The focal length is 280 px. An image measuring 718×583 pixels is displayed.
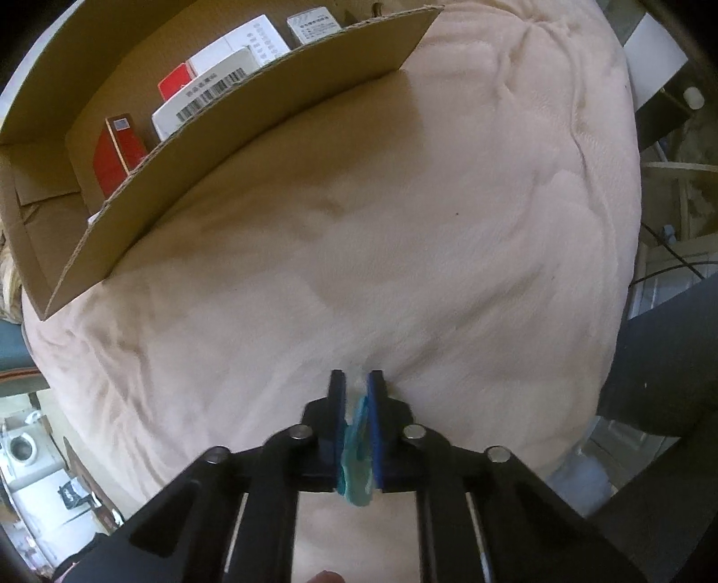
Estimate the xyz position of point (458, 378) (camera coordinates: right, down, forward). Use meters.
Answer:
(0.048, 0.036, 0.115)

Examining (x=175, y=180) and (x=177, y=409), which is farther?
(x=177, y=409)

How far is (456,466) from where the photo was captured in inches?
2.33

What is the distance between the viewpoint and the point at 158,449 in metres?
0.15

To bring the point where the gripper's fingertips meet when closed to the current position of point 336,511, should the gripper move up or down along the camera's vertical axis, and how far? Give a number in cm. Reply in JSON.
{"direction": "down", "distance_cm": 9.2}

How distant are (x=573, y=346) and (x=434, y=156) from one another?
0.383ft

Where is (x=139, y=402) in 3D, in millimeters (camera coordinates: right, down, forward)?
(-167, 81, 154)

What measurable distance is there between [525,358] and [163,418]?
0.23 m

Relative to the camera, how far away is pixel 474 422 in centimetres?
11.4

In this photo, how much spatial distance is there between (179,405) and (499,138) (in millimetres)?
244

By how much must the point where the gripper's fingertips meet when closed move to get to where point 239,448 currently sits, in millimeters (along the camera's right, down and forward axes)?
(-68, 55, 6)

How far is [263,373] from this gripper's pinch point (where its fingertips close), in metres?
0.05

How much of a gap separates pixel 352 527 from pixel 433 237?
0.17 meters

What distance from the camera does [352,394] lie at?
12.3cm

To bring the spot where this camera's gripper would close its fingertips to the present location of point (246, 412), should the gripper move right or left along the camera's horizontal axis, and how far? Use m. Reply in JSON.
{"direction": "left", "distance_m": 0.059}

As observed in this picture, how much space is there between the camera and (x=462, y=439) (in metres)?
0.12

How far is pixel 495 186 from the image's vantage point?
4.29 inches

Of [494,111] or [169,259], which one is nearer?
[494,111]

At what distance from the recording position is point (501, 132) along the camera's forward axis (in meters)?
0.11

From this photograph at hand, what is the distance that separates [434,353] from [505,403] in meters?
0.05

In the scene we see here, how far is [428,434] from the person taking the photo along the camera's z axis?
73 millimetres

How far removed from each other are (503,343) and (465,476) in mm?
68

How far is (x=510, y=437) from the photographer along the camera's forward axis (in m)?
0.11

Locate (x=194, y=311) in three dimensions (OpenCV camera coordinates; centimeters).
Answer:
(-9.1, 0.7, 13.9)
